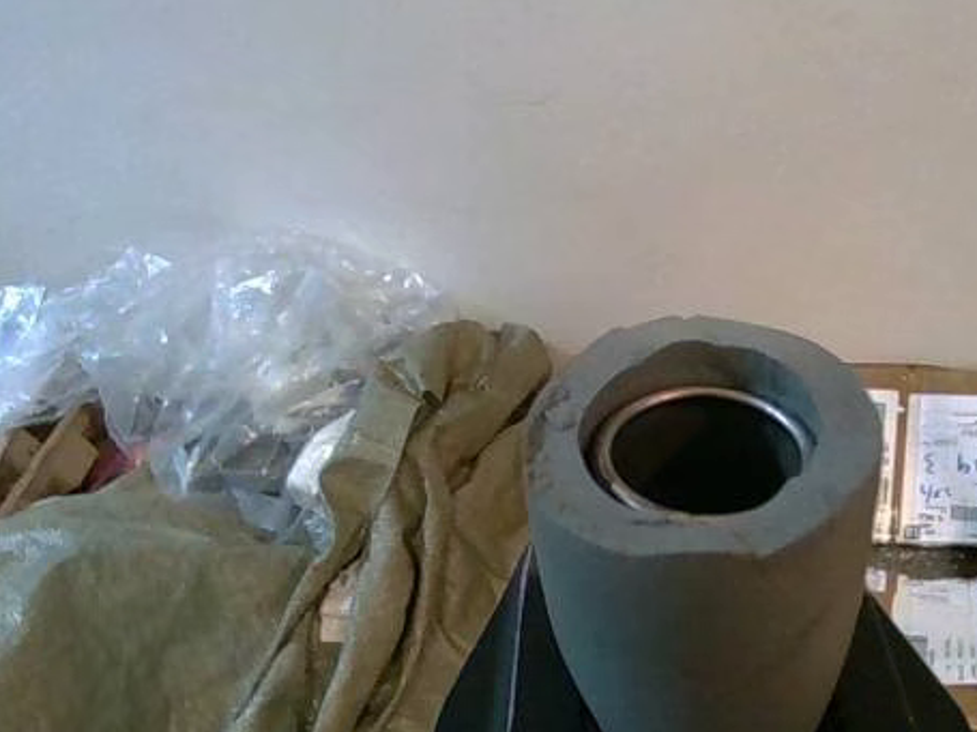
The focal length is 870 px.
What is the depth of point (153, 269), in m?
0.871
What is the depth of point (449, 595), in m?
0.671
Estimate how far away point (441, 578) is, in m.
0.661
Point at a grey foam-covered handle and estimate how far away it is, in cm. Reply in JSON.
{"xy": [705, 627], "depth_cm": 5.8}
